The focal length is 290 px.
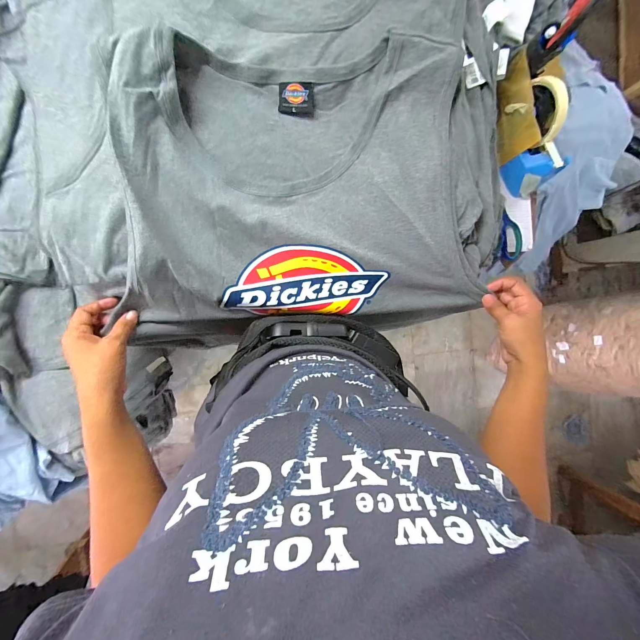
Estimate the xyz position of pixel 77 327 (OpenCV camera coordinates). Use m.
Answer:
(-0.289, 0.009, 0.341)

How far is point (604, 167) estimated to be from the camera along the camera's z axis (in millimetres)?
659

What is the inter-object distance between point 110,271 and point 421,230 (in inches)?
15.32

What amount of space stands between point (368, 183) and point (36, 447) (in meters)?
0.642

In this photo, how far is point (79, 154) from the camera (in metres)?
0.328

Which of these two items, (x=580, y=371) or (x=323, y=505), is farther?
(x=580, y=371)

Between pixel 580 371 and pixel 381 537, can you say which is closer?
pixel 381 537

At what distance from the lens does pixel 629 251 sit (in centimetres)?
126.6

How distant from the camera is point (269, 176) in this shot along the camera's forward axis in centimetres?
36.3

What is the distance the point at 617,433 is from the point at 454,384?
90.8cm

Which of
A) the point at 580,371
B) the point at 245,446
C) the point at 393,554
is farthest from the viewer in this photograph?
the point at 580,371

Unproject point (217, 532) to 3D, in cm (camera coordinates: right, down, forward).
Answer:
(-5.5, 11.3, 15.2)

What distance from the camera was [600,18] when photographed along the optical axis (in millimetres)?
1313

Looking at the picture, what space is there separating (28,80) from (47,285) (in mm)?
251

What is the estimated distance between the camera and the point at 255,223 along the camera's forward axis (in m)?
0.361

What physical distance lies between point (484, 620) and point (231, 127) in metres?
0.456

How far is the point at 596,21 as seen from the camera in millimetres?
1325

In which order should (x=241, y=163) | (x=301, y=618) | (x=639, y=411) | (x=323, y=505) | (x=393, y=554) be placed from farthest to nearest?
(x=639, y=411) → (x=241, y=163) → (x=323, y=505) → (x=393, y=554) → (x=301, y=618)

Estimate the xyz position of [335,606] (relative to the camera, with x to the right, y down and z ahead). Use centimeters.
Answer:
(0.7, 12.4, 12.4)

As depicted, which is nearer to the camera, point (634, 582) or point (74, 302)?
point (634, 582)

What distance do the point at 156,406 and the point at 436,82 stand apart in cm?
68.9

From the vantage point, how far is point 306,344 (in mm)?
349

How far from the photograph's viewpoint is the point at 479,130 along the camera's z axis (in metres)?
0.370
